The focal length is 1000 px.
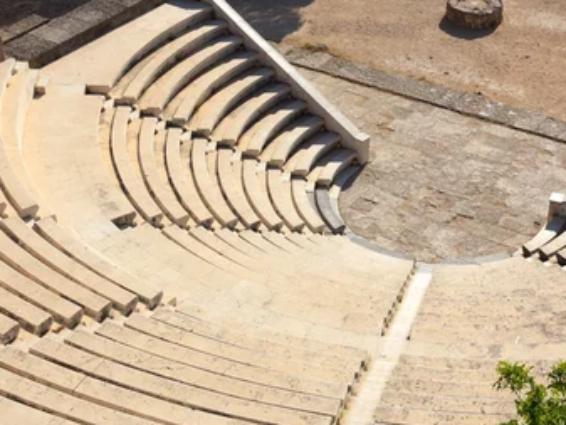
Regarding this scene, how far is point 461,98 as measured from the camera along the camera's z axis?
19.7 metres

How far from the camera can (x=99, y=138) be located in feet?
52.4

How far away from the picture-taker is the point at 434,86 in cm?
2015

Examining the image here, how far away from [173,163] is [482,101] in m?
6.81

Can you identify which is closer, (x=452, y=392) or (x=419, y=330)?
(x=452, y=392)

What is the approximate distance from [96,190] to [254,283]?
2790mm

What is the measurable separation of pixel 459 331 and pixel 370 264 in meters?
2.50

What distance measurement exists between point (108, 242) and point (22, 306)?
2829 mm

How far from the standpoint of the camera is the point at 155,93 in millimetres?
17459

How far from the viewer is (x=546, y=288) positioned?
14243 mm

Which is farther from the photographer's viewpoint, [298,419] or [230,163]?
[230,163]

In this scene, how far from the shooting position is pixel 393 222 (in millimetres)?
16722

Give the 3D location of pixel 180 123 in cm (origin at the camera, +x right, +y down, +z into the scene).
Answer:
(-173, -151, 1713)

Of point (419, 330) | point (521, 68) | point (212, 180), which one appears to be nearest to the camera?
point (419, 330)

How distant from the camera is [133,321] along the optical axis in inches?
452

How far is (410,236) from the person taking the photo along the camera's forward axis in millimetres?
16345

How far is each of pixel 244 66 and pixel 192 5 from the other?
1815mm

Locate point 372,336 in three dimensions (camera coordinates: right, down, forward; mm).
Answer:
(1146, 1600, 12811)

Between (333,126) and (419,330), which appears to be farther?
(333,126)

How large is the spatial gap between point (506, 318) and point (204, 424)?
17.4 feet

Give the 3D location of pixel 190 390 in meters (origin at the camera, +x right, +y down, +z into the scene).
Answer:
(-0.92, 1.77, 9.96)

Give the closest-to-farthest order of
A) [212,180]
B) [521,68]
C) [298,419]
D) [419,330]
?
[298,419] < [419,330] < [212,180] < [521,68]

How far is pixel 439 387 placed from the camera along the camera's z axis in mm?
11255
